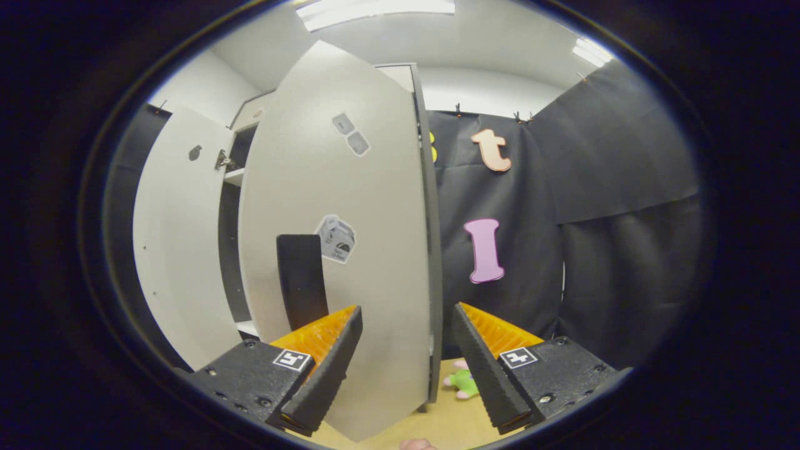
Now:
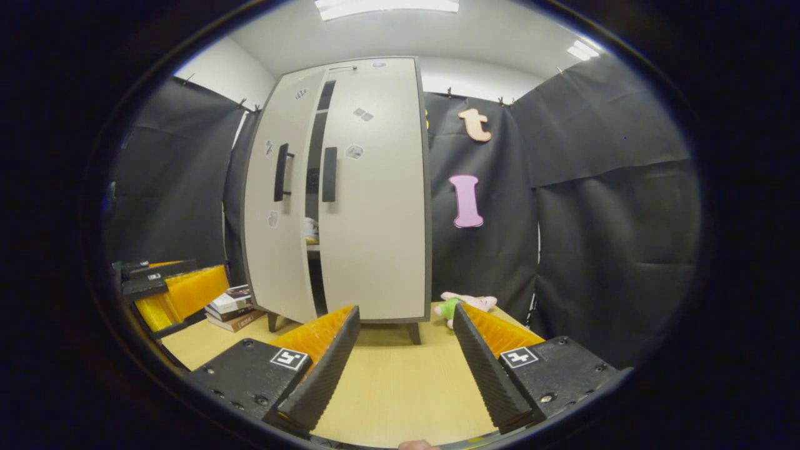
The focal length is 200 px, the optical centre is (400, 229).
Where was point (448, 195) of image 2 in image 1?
[463, 246]
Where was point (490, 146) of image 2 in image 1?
[510, 177]
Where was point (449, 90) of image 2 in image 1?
[457, 106]
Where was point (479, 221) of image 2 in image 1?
[499, 273]
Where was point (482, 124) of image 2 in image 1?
[500, 148]
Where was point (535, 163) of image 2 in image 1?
[561, 194]
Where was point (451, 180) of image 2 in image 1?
[467, 226]
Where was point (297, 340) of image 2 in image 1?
on the gripper
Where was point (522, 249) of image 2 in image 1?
[545, 295]
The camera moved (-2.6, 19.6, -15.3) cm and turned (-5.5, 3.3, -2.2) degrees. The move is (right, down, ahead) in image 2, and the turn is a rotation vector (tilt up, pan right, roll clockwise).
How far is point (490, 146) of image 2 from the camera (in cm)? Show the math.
In image 1: (510, 177)
Lens distortion: too large to triangulate
Depth ≈ 97.0 cm
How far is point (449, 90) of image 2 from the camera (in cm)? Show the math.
In image 1: (457, 106)
Lens distortion: too large to triangulate
Depth ≈ 98.3 cm
